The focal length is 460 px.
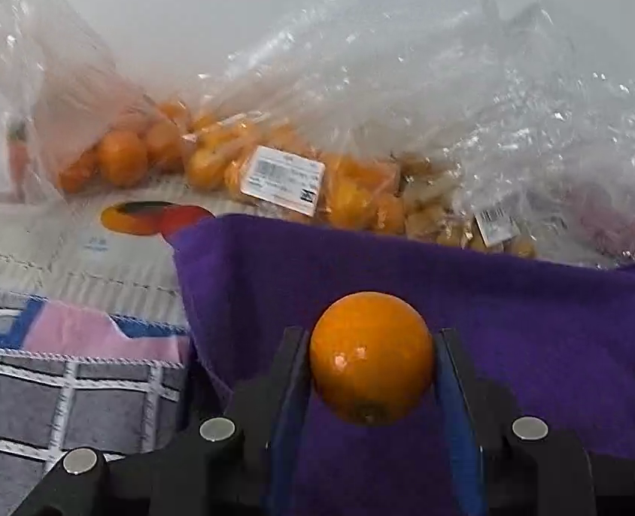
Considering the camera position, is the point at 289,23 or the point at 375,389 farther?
the point at 289,23

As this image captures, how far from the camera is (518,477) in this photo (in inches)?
2.63

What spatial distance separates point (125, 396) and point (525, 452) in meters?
0.168

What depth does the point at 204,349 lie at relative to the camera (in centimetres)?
18.0

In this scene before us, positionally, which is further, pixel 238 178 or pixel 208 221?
pixel 238 178

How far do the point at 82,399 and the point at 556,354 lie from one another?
0.864 ft

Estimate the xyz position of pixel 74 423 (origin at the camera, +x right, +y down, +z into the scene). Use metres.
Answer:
(-0.104, 0.071, 0.169)

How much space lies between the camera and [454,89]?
0.327 metres

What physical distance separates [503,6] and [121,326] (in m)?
0.380

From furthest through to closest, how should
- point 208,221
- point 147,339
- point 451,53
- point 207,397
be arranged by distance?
1. point 451,53
2. point 208,221
3. point 147,339
4. point 207,397

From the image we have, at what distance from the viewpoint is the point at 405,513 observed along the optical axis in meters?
0.168

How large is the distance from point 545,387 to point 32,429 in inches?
10.32

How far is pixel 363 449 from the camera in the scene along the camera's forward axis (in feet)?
0.626

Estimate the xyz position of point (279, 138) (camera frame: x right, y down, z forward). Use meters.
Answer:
(-0.028, -0.083, 0.319)

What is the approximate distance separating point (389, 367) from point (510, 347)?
18.4cm

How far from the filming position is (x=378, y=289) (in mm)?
264

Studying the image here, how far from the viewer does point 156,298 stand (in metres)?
0.240

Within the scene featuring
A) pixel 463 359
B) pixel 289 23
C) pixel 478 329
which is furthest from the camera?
pixel 289 23

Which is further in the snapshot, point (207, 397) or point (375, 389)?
point (207, 397)

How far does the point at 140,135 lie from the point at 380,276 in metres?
0.205

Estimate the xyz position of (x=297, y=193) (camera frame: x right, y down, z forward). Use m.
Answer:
(-0.014, -0.043, 0.311)

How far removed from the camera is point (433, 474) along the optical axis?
0.607 feet

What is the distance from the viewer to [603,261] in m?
0.331
